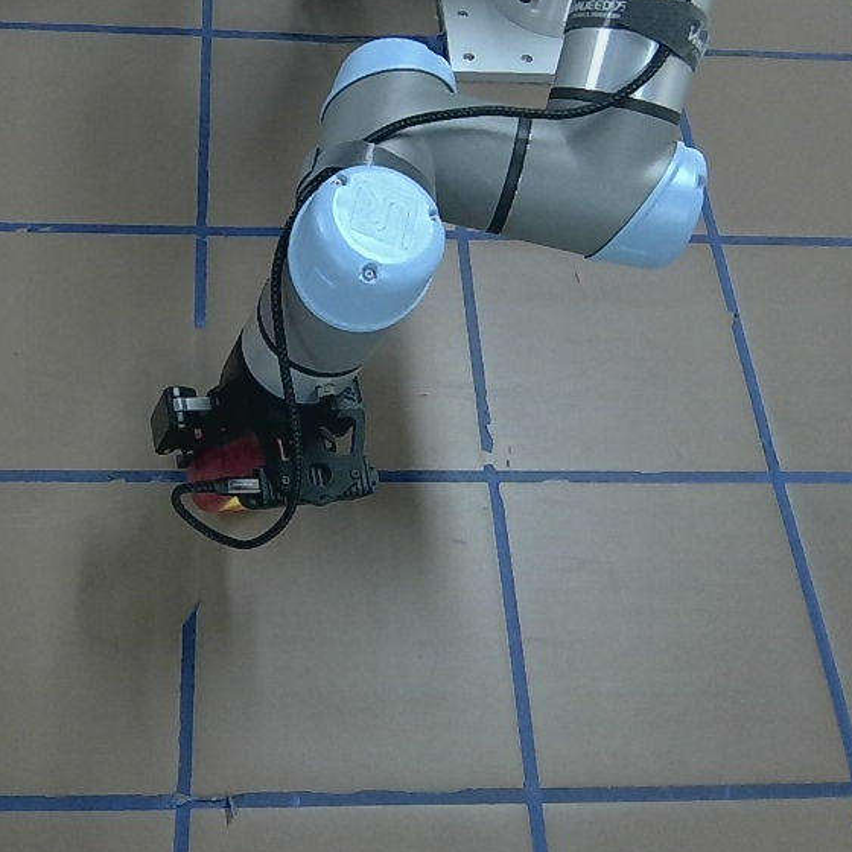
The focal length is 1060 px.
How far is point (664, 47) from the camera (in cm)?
57.8
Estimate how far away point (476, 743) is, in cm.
76.3
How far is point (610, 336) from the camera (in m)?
0.937
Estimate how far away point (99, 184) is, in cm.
99.1
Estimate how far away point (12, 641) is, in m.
0.783
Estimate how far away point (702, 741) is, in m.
0.768
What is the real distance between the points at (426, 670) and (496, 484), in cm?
16.2
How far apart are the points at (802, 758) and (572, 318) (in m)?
0.383
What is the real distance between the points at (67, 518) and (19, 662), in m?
0.113
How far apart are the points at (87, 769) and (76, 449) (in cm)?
24.3
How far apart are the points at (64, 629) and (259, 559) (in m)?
0.155
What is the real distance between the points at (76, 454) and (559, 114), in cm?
47.4
